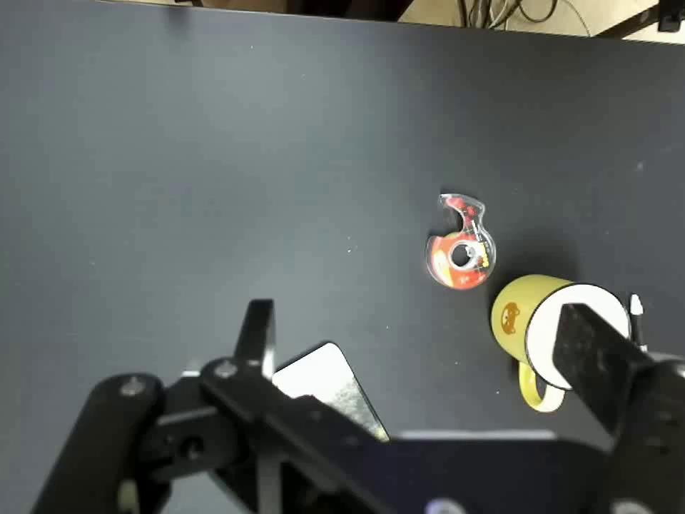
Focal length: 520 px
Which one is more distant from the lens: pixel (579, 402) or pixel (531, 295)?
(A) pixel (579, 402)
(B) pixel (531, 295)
A

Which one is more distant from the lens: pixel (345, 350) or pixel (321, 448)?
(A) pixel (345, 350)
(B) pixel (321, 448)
A

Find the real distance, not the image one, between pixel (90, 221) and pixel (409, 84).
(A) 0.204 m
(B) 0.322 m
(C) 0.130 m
B

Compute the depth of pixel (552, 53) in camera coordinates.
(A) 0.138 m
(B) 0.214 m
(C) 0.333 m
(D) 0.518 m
D

